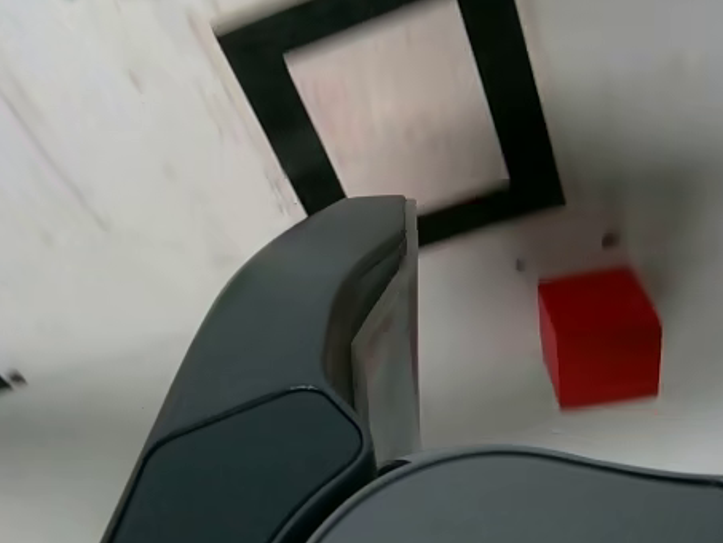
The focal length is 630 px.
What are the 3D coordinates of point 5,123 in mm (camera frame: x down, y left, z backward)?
(-53, 128, -230)

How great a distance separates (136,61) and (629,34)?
0.552ft

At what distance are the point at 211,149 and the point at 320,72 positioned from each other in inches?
1.98

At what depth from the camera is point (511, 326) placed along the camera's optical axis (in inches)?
10.96

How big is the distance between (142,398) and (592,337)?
209 mm

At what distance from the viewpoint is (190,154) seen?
0.235m

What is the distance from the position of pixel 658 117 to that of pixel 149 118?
18.5 cm

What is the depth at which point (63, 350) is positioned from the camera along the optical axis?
288mm

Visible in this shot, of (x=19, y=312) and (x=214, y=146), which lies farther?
(x=19, y=312)

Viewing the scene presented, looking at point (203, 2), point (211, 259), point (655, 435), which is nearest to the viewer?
point (203, 2)

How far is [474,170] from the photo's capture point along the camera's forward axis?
0.776 ft

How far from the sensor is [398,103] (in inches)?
8.78

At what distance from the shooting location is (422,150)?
23.3 cm

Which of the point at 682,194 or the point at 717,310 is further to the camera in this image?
the point at 717,310

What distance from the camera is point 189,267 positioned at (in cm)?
26.3

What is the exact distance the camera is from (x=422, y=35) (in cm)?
21.0

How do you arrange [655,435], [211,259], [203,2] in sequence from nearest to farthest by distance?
1. [203,2]
2. [211,259]
3. [655,435]

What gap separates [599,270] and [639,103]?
0.073 metres

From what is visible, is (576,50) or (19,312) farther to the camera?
(19,312)

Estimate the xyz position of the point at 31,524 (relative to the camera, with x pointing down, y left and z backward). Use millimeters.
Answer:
(143, 186, -356)

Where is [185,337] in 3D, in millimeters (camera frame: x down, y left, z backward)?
(30, 79, -284)

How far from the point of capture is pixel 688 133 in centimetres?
22.6

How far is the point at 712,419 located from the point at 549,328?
5.15 inches
